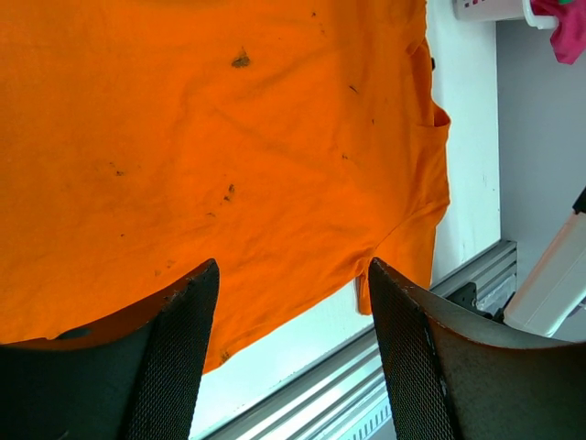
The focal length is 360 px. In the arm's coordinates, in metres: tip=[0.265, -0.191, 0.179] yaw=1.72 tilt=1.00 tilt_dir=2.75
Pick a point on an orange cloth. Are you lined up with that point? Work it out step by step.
Orange cloth: pixel (263, 137)
Where the gripper would land if lowered straight down: (160, 234)
Error right in the picture ≈ 0.097 m
Error up in the picture ≈ 0.085 m
Picture right, in the arm's axes = (cos(yaw), sin(yaw)) = (cos(1.72), sin(1.72)) = (-0.149, 0.989)
Picture up, in the arm's axes = (-sin(yaw), cos(yaw)) = (-0.989, -0.149)
Move = error right × picture right + error up × picture up = 0.097 × (-0.149, 0.989) + 0.085 × (-0.989, -0.149) = (-0.099, 0.083) m
New position = tip + move = (0.265, -0.191) + (-0.099, 0.083) = (0.166, -0.108) m
Length of the move = √((-0.099)² + 0.083²) = 0.129 m
Lined up (within 0.02 m)? 0.129 ≥ 0.02, so no
